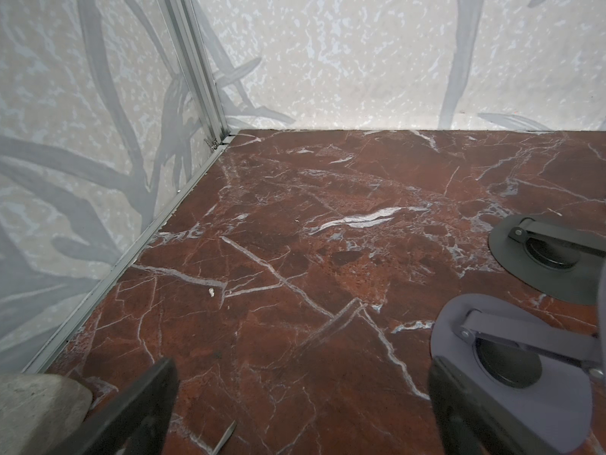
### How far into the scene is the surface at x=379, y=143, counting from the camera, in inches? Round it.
14

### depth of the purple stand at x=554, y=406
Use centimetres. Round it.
14

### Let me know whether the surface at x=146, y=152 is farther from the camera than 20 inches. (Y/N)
N

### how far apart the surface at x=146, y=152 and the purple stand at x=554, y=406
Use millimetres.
462

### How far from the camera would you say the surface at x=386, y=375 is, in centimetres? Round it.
16

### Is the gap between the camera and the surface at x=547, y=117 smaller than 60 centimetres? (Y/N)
Y

